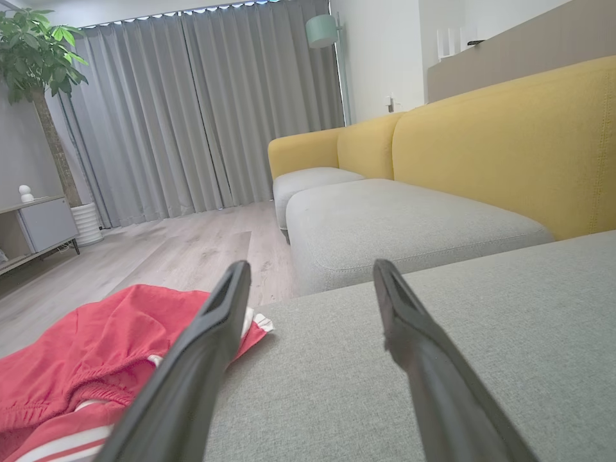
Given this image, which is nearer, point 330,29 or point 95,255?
point 95,255

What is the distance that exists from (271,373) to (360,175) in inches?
70.34

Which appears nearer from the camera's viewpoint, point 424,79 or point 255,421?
point 255,421

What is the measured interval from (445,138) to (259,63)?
9.418ft

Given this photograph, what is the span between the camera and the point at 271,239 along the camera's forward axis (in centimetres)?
211.9

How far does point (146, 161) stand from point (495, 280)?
12.308 feet

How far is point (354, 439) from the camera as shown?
21.7 cm

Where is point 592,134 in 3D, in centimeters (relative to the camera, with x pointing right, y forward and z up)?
(58.5, 62.7, 20.0)

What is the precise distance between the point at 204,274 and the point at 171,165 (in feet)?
7.463

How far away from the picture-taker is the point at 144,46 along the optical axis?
322.0 centimetres

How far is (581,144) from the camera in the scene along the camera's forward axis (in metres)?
0.649

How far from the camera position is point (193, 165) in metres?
3.536

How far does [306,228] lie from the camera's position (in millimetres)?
968

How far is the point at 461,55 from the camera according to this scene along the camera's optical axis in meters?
1.481

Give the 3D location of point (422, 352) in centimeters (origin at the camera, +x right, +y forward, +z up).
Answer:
(2.7, 7.3, -2.9)

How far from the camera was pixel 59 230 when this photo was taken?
235.1 centimetres

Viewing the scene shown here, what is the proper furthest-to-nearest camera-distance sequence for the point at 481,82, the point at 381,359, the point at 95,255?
1. the point at 95,255
2. the point at 481,82
3. the point at 381,359

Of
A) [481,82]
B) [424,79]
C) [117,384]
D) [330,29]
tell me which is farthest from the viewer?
[330,29]

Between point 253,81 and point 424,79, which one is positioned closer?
point 424,79

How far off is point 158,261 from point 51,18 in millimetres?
2858

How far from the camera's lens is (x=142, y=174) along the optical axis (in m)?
3.477

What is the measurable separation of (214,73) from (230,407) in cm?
371.7

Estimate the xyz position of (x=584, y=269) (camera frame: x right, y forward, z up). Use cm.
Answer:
(35.3, 38.5, -4.9)
